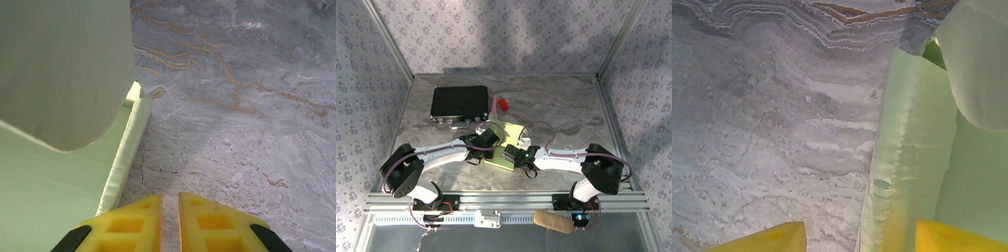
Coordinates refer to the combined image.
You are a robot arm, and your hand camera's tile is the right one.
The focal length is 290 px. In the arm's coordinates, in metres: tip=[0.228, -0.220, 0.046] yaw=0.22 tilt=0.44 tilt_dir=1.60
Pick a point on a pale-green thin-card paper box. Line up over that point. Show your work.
Pale-green thin-card paper box: pixel (1006, 194)
Where the gripper would land: (852, 207)
Gap right in the picture ≈ 0.066 m
Gap up in the picture ≈ 0.006 m
Picture right, in the arm's axes = (cos(yaw), sin(yaw)) = (cos(0.22), sin(0.22)) = (0.976, 0.218)
Picture up, in the arm's axes = (-sin(yaw), cos(yaw)) = (-0.218, 0.976)
Move = gap right * picture right + gap up * picture up = 0.066 * (0.976, 0.218) + 0.006 * (-0.218, 0.976) = (0.063, 0.020) m
Target = tip + move = (0.228, -0.220) + (0.063, 0.020) = (0.291, -0.200) m
Length of the move = sqrt(0.063^2 + 0.020^2) = 0.066 m
Lined up before moving (within 0.02 m)? 0.066 >= 0.02, so no
